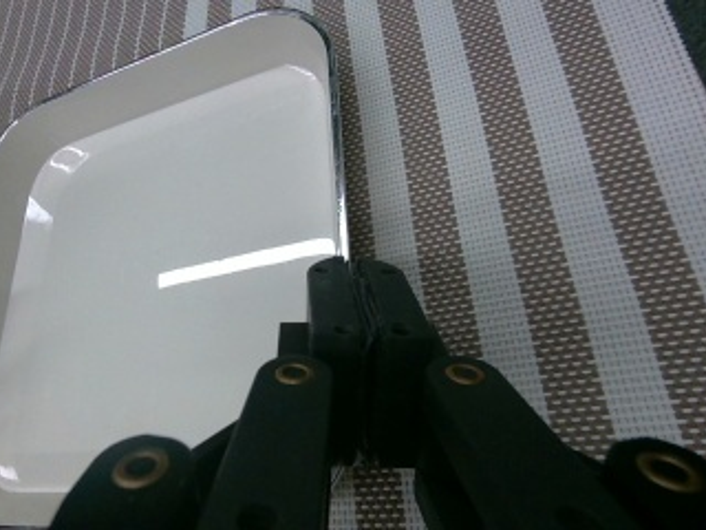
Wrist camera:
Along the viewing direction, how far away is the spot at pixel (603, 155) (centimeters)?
Its depth is about 12.3 cm.
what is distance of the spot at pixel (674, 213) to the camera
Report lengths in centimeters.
It's 11.4 cm away.
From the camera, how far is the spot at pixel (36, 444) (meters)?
0.151 m or so.
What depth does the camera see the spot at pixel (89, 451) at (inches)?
It's roughly 5.4 in from the lens.
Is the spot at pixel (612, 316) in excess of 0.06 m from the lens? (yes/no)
yes
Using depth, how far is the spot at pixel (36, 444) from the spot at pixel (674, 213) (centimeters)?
Approximately 19.5 cm.
